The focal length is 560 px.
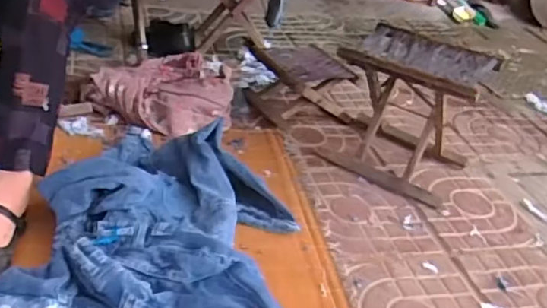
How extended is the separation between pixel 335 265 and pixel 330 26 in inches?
68.40

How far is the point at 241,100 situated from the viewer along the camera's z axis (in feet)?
5.87

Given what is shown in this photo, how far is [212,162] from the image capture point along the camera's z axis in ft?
4.02

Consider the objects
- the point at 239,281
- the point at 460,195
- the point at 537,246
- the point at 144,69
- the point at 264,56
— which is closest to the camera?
the point at 239,281

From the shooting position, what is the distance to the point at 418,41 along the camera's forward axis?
150.4 centimetres

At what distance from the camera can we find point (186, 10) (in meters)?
2.67

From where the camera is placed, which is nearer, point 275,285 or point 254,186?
point 275,285

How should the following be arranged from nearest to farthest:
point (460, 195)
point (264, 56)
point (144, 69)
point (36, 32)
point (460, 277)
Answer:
point (36, 32) → point (460, 277) → point (460, 195) → point (264, 56) → point (144, 69)

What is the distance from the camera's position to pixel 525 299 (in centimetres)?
115.6

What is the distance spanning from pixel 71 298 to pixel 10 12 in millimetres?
587

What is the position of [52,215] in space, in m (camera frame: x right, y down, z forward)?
(-0.462, 0.128, 1.151)

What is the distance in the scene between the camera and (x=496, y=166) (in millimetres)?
1656

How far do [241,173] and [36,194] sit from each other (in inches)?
17.04

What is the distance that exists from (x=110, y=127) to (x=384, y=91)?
772 millimetres

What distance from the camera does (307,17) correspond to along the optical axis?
8.784 ft

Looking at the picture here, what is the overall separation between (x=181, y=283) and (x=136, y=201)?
209mm

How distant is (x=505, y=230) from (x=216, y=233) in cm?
71.6

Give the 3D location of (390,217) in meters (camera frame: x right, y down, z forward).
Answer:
(0.275, 0.149, 1.352)

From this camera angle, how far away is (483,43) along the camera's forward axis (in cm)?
273.8

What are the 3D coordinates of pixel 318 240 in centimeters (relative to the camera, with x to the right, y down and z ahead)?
(9.7, 18.7, 122.3)

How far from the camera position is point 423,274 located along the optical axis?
3.912ft

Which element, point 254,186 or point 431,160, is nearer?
point 254,186

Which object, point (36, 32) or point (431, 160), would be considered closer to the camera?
point (36, 32)
